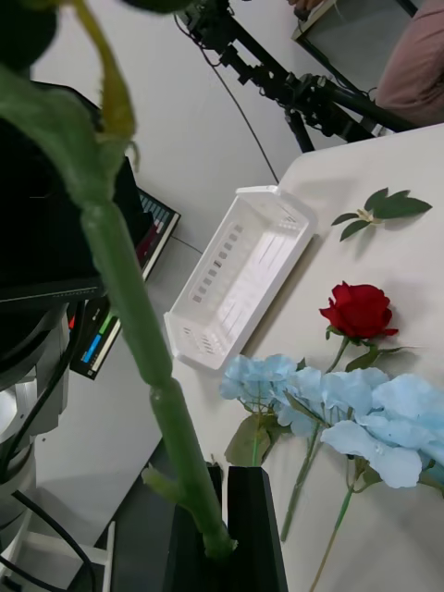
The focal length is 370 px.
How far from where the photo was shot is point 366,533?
0.332 meters

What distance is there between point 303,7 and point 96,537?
3939mm

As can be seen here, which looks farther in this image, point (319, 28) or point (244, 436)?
point (319, 28)

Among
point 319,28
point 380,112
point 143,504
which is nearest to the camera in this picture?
point 380,112

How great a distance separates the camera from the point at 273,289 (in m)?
0.669

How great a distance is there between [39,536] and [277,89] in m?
3.248

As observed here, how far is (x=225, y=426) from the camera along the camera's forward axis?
0.642 m

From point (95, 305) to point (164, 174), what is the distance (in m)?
0.938

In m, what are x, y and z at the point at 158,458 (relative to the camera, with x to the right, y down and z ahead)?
(-0.446, 1.226, 2.752)

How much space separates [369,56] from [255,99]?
0.713 m

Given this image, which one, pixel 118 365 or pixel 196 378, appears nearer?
pixel 196 378

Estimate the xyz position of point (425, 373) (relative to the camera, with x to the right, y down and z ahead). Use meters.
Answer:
(0.207, 0.075, 0.357)

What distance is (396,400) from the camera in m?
0.289

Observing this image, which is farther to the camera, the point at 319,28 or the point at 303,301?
the point at 319,28

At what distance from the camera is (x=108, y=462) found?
2767 mm

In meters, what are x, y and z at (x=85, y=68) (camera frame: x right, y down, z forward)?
(-0.738, -1.281, 2.017)

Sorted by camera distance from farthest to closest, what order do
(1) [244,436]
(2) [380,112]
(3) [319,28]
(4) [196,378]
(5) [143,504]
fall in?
(5) [143,504], (3) [319,28], (2) [380,112], (4) [196,378], (1) [244,436]

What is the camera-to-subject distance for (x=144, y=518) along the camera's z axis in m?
2.488

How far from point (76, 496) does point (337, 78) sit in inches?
138.96

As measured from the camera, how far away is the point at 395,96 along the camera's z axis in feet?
3.750

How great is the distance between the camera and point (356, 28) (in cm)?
205.9

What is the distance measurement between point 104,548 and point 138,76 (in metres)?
3.342

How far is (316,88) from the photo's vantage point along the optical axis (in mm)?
1008
